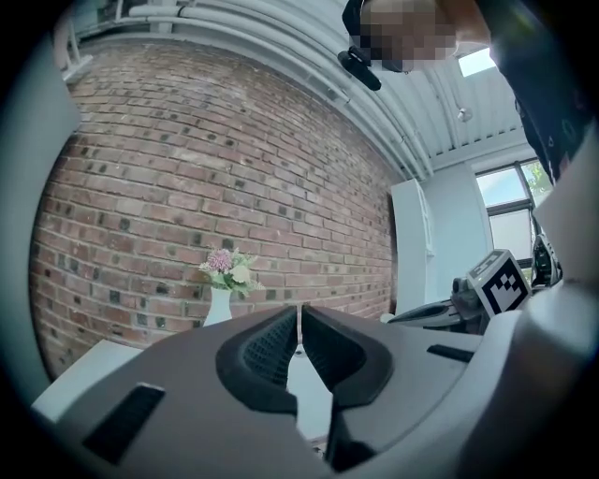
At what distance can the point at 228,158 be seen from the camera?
20.11 inches

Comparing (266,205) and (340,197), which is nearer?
(266,205)

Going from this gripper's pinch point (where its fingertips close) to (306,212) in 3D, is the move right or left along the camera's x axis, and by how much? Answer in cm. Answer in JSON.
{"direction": "right", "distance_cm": 3.1}

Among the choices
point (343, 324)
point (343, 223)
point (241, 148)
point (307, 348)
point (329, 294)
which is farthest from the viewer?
point (343, 223)

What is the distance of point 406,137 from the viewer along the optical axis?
1.266 m

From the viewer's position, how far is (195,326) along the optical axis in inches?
14.77

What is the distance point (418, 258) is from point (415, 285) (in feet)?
0.758

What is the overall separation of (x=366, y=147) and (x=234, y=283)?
1.700 m

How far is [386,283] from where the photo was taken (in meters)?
1.102

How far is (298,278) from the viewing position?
24.64 inches

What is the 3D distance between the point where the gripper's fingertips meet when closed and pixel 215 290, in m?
0.346

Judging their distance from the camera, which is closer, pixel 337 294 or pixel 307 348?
pixel 307 348

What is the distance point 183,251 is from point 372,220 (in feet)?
3.995

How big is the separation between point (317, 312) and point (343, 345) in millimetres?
34

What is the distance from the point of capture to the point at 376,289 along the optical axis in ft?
3.285

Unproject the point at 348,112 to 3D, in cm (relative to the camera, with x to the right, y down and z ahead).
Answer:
(51.9, -131.0, 113.9)

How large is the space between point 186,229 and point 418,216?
62.06 inches

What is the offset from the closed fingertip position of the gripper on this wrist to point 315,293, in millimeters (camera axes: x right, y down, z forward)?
(77, 217, 560)

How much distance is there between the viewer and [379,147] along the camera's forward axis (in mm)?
1517

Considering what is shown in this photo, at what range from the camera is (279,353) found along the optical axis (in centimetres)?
7.6

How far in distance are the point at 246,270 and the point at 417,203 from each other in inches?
57.11

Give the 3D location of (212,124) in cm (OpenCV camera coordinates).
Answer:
(-38.3, -51.1, 47.6)

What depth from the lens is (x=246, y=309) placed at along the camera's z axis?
0.484 metres

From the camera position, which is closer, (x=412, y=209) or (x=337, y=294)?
(x=337, y=294)

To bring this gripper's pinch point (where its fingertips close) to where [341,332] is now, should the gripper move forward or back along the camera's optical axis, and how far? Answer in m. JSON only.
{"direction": "back", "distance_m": 0.045}

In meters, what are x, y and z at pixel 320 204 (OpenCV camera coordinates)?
(0.121, -0.189, 0.763)

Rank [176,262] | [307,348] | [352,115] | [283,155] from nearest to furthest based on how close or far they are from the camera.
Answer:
[307,348]
[176,262]
[283,155]
[352,115]
